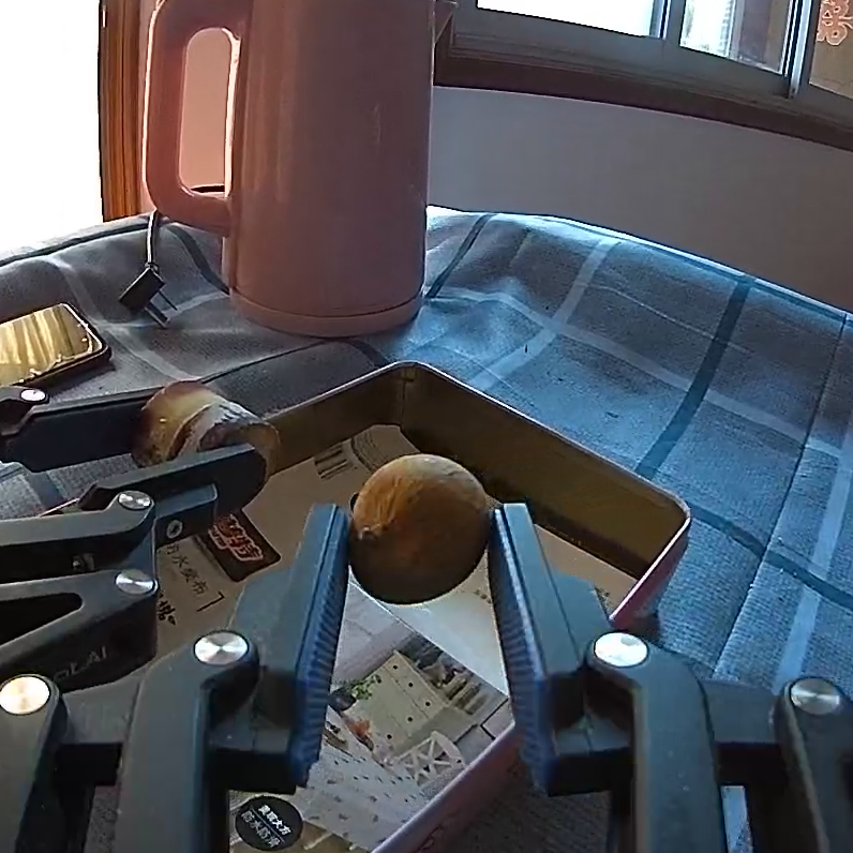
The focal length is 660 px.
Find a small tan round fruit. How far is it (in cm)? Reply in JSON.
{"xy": [419, 517], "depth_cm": 11.4}
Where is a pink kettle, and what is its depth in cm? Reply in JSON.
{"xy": [318, 217], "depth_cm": 39.5}
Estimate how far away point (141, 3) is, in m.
0.887
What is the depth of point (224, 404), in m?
0.181
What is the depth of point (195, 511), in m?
0.146
